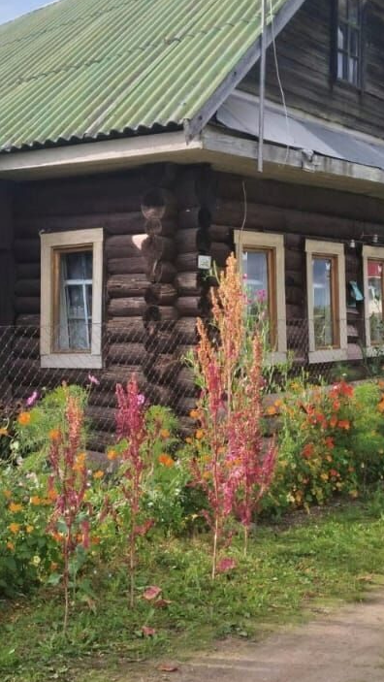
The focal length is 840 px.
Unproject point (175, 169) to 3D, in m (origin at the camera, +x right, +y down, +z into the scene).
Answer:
(-0.18, -1.85, 9.11)

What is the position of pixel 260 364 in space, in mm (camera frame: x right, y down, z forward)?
(502, 172, 6133)

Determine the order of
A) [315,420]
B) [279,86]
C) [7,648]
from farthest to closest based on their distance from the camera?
[279,86]
[315,420]
[7,648]

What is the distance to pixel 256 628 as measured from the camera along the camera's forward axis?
5.14 metres

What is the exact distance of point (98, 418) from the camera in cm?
959

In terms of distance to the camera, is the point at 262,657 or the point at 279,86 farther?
the point at 279,86

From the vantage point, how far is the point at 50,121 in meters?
9.59

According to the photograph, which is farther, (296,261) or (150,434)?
(296,261)

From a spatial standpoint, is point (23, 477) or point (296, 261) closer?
point (23, 477)

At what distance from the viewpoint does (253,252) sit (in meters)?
10.5

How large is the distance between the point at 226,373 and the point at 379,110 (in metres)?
8.31

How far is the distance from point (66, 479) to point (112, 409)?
4.24 m

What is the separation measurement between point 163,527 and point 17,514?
1.67m

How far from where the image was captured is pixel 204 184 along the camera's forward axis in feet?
29.7

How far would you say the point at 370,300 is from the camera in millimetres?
12669

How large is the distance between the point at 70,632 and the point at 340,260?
8.08 m

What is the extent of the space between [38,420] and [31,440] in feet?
3.21

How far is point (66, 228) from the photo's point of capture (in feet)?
32.9

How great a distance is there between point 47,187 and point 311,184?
3498 millimetres

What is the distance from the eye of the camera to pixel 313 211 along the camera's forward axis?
11.3 metres

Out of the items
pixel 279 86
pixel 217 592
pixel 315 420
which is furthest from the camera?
pixel 279 86

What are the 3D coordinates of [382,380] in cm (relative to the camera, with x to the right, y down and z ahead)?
(223, 47, 978)

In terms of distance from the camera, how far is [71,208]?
1004cm
